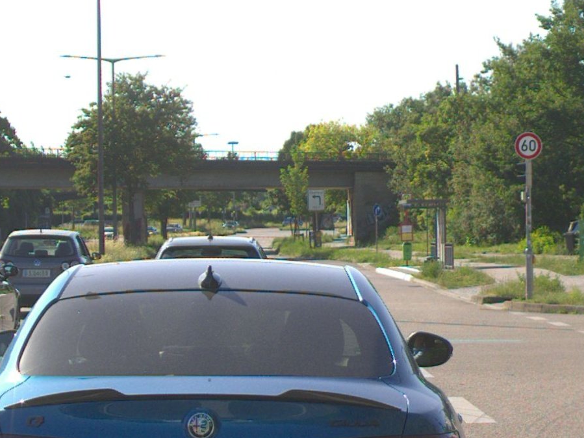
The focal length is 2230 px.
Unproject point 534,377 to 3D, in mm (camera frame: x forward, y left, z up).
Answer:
(23382, -2551, -1660)

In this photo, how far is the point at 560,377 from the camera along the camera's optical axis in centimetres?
2366

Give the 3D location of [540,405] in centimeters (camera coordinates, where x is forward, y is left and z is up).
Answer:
(1958, -219, -163)

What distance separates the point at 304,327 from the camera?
720cm

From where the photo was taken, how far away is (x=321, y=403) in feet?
21.6

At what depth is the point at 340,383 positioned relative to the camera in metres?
6.83

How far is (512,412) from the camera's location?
1878cm

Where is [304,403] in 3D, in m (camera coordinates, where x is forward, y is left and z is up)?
(6.58, -0.04, -0.54)

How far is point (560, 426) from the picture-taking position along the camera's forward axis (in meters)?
17.4

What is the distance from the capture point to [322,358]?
6.97 meters

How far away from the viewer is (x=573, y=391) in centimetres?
2140

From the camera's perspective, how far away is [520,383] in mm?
22351
